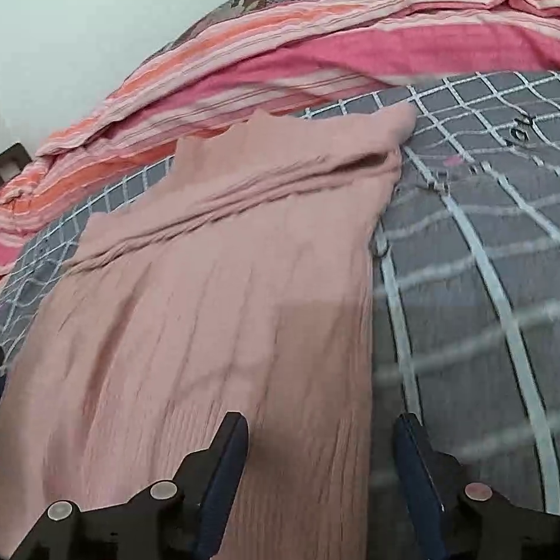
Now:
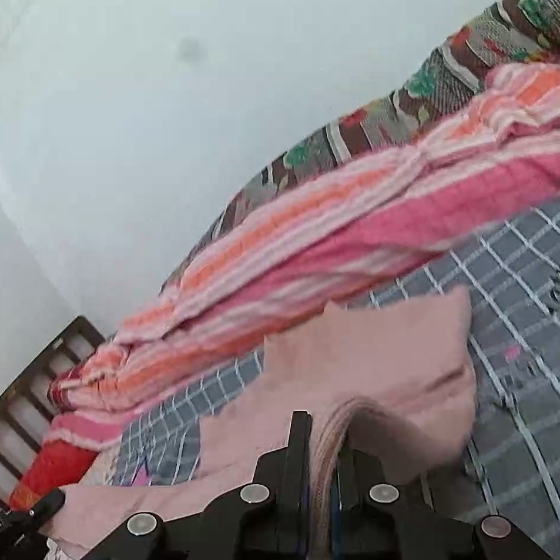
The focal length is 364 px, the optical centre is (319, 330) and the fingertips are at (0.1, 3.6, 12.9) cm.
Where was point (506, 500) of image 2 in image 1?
[415, 280]
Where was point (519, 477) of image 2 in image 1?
[439, 258]
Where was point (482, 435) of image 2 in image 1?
[394, 215]
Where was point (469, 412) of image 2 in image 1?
[384, 195]
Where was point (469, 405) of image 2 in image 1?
[386, 189]
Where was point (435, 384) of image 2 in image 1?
[348, 167]
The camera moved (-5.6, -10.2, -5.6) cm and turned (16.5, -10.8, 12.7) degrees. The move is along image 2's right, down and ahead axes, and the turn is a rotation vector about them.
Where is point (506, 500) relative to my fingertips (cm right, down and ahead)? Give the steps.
In image 1: (415, 280)
Lens distortion: too large to triangulate
Depth ≈ 19.5 cm
Right of the camera ≈ 12.2 cm
Down from the camera ≈ 11.0 cm
From the fingertips = (right, down, depth) - fingertips = (12.2, 11.0, 19.5) - (0.1, 3.6, 12.9) = (12.1, 7.4, 6.6) cm
Would the fingertips close on that exact spot? no
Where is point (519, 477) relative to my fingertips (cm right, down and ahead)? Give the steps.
In image 1: (439, 258)
Lens distortion: too large to triangulate
Depth ≈ 20.0 cm
Right of the camera ≈ 13.3 cm
Down from the camera ≈ 9.7 cm
From the fingertips = (right, down, depth) - fingertips = (13.3, 9.7, 20.0) - (0.1, 3.6, 12.9) = (13.2, 6.1, 7.1) cm
Would the fingertips close on that exact spot? no
